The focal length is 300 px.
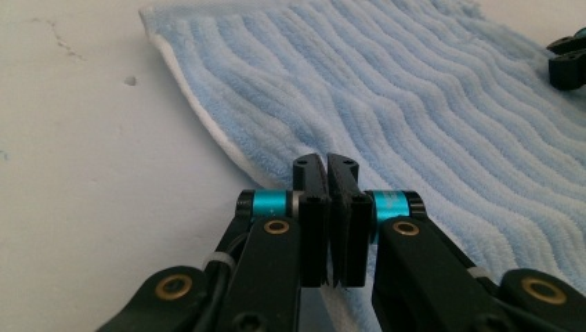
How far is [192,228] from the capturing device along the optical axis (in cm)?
11.3

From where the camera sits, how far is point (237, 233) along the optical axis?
2.97 inches

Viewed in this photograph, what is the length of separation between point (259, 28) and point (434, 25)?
0.142 meters

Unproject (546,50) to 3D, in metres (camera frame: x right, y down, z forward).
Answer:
(0.191, -0.087, 0.225)

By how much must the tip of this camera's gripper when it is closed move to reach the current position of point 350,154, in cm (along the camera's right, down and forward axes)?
(1.6, -1.3, 2.3)

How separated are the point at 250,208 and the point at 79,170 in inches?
3.19

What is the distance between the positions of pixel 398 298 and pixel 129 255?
3.48 inches

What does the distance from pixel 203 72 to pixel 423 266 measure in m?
0.135

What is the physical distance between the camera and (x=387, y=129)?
0.155 metres

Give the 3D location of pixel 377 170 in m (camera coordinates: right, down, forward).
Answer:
(0.037, 0.002, 0.132)

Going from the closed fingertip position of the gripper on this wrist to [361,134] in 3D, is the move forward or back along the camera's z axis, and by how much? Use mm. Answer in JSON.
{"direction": "forward", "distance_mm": 34}

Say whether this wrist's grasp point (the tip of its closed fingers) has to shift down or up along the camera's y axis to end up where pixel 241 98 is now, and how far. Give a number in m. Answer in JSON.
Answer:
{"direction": "up", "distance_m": 0.039}

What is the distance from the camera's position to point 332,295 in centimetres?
8.9

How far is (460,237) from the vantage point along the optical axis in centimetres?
10.9

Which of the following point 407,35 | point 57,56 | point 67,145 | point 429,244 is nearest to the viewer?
point 429,244

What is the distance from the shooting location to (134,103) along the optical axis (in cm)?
14.1

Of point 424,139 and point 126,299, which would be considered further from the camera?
point 424,139

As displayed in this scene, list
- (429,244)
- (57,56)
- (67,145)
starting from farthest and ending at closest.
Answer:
(57,56) → (67,145) → (429,244)

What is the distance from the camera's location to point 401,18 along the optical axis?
228 mm

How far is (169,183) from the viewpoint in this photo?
4.77 inches

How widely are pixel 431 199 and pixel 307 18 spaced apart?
14.3cm

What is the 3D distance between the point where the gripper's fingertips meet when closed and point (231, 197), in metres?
0.036

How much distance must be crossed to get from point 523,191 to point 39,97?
0.751 ft

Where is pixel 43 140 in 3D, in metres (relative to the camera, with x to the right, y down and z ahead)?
(-0.102, -0.011, 0.122)

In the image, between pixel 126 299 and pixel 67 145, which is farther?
pixel 67 145

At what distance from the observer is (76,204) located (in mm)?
110

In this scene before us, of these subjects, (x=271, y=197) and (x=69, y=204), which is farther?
(x=69, y=204)
